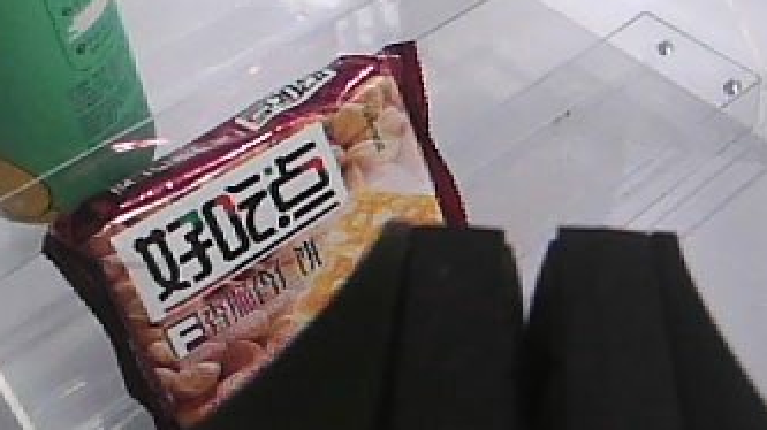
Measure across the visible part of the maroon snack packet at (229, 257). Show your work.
Physical size ≈ 13.1 cm
Endpoints: (106, 332), (429, 137)
Size in the image = √((429 − 106)² + (332 − 137)²) = 377 px
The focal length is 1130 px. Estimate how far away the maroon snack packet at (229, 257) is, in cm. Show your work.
Distance from the camera = focal length × physical size ÷ size in the image = 1130 × 13.1 ÷ 377 = 39.3 cm
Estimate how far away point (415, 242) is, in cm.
10.9
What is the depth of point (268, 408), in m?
0.080
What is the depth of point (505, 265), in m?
0.106
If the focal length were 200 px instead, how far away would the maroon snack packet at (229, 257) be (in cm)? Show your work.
Distance from the camera = focal length × physical size ÷ size in the image = 200 × 13.1 ÷ 377 = 6.9 cm
